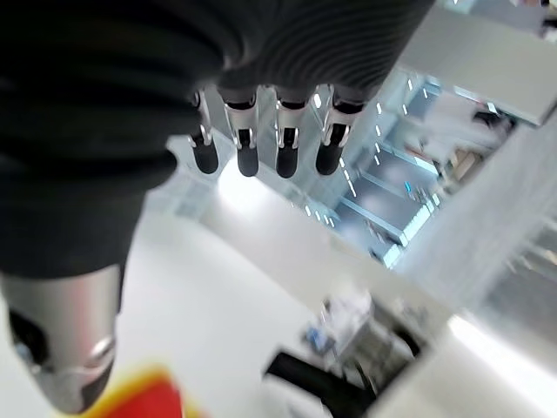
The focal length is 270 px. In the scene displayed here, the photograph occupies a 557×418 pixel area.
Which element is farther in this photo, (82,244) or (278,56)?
(278,56)

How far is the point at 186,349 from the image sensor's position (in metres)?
1.406

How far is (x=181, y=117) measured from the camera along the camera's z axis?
0.057 metres

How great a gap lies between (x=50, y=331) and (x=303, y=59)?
9.4 centimetres

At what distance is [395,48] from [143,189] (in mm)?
78

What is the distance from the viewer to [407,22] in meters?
0.070

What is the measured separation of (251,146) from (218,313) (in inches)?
67.86

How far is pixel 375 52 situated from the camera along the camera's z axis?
7.8 centimetres

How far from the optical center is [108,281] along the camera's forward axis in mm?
65

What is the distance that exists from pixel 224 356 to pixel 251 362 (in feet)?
0.539

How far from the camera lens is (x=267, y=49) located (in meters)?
0.075

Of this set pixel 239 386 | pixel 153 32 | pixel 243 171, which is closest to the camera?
pixel 153 32

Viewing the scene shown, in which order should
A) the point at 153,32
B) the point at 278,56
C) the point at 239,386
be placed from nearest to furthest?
1. the point at 153,32
2. the point at 278,56
3. the point at 239,386

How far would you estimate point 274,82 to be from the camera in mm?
87

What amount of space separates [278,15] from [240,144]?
12.2cm

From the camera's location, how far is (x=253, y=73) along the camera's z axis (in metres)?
0.084

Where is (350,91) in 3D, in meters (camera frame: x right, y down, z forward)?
(0.032, -0.049, 0.104)

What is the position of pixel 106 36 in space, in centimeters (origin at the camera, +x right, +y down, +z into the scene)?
(-2.5, -2.9, 4.3)

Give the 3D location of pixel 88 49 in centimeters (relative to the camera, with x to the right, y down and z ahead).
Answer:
(-2.8, -2.7, 4.3)

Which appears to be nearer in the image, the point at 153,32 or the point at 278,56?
the point at 153,32

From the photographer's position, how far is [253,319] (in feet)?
6.229

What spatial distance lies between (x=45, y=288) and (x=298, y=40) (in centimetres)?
8.3

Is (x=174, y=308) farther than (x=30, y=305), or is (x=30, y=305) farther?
(x=174, y=308)
